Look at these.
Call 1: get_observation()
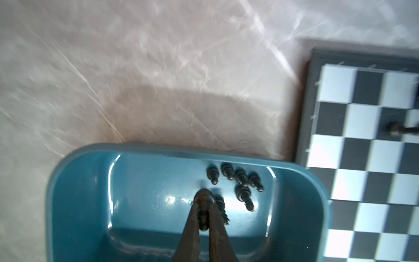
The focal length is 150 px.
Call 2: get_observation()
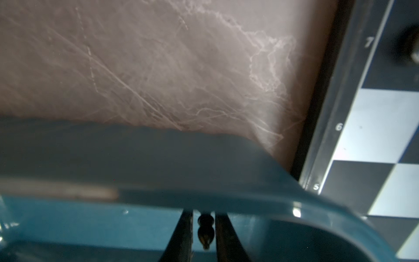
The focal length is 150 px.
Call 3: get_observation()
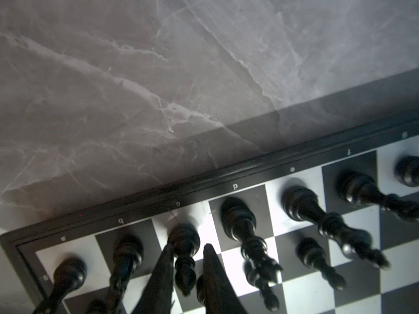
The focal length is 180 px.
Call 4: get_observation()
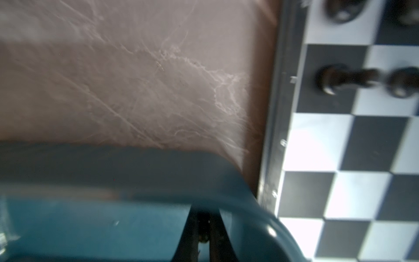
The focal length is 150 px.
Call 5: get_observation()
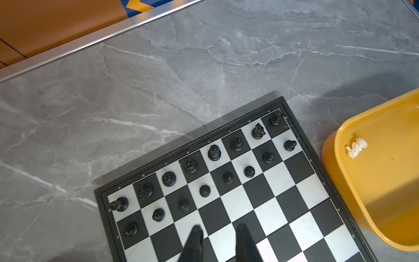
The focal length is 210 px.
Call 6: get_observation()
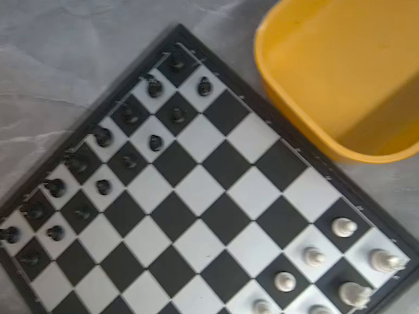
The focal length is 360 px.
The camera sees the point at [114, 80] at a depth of forty-two centimetres.
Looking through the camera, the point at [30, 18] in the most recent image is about forty-four centimetres away.
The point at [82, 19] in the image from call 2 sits eight centimetres from the camera.
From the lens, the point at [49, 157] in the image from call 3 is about ten centimetres away.
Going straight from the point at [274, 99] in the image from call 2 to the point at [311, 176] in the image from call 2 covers five centimetres.
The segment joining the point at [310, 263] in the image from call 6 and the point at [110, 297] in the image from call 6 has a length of nineteen centimetres.
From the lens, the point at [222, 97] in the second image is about nine centimetres away.
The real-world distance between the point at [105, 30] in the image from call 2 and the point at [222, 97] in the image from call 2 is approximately seven centimetres.
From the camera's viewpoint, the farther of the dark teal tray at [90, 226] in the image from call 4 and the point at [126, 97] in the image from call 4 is the dark teal tray at [90, 226] in the image from call 4.
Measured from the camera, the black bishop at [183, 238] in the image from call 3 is ten centimetres away.
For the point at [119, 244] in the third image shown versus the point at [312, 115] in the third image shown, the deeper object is the point at [312, 115] in the third image shown.
